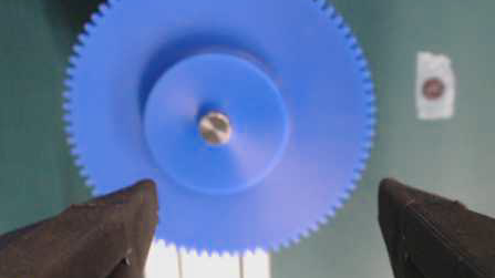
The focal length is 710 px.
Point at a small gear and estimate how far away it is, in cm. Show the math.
Pixel: (219, 85)
Opposite edges: (94, 16), (350, 192)
Span in the image = √((350 - 94)² + (192 - 16)²) = 311 px
True span ≈ 12.6 cm
Depth = focal length × true span / span in the image = 710 × 12.6 / 311 = 28.8 cm
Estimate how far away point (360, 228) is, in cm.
37.6
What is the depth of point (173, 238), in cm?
30.6
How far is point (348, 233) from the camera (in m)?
0.377
